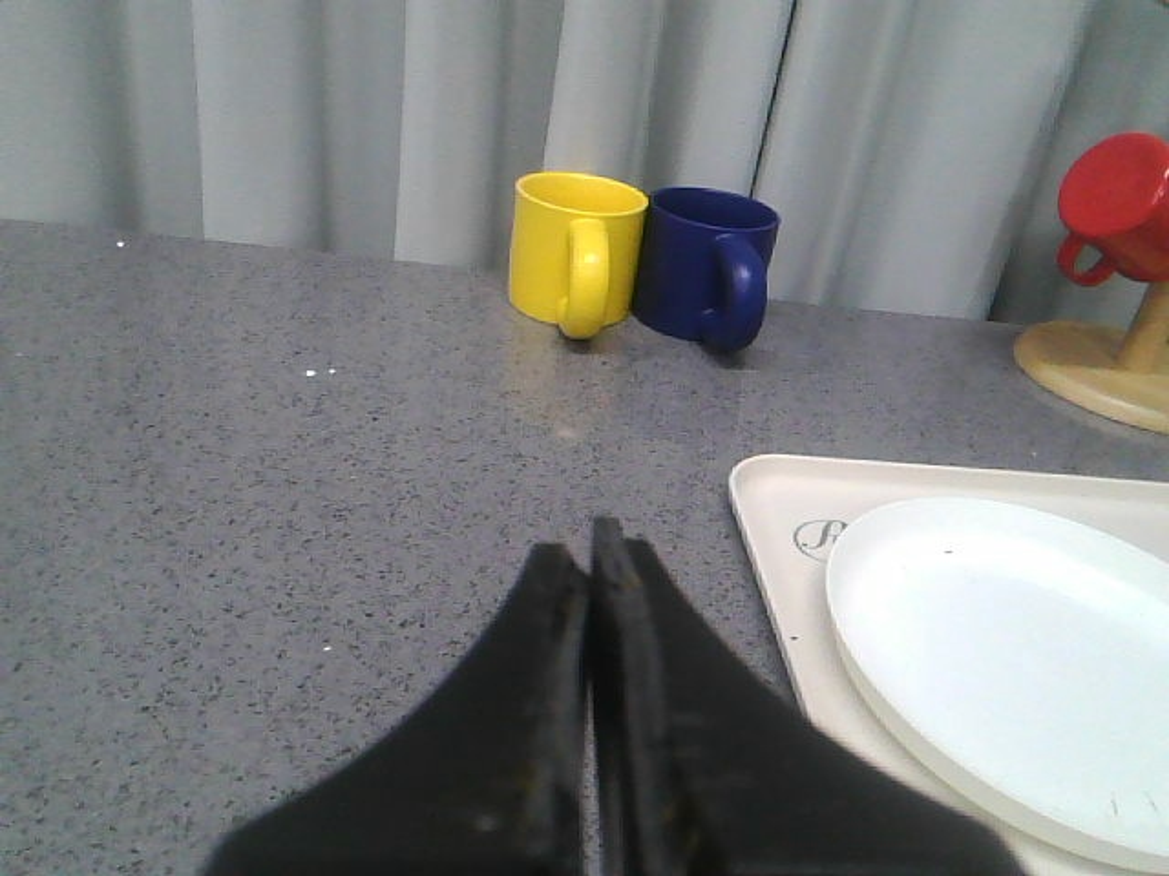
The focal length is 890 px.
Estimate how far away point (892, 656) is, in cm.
35.8
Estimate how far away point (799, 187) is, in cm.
64.7
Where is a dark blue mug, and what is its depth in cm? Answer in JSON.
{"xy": [707, 241], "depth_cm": 56.5}
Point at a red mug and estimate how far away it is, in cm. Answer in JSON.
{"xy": [1115, 192], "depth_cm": 52.4}
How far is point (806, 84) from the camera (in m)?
0.607
